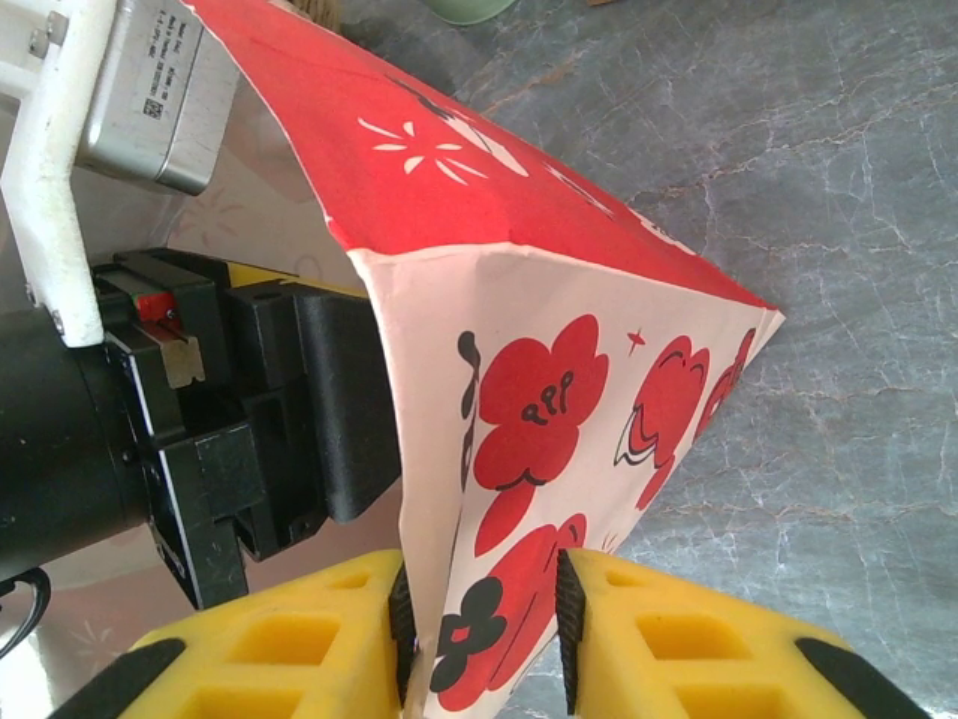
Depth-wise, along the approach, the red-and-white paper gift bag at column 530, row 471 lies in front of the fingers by 27 millimetres.
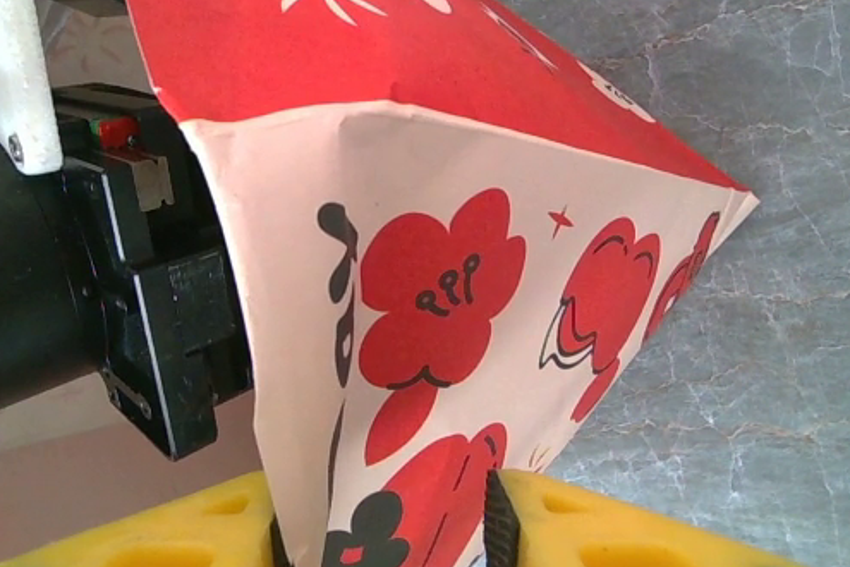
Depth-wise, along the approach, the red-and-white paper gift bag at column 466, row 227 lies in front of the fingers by 28 millimetres.
